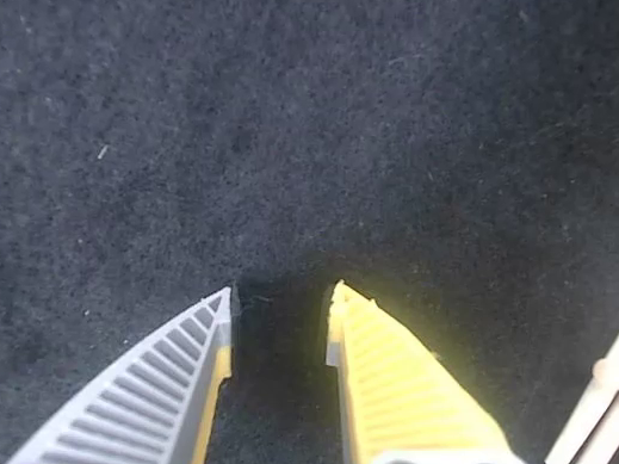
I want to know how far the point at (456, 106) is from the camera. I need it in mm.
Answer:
Around 112 millimeters.
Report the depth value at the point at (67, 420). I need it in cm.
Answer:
Around 8.3 centimeters.
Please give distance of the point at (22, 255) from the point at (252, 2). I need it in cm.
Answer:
Around 7.2 centimeters.
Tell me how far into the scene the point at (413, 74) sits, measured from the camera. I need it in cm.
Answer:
Around 11.0 centimeters.
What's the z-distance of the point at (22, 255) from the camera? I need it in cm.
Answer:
Around 11.7 centimeters.
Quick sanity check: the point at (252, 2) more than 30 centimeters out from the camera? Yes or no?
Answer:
No.
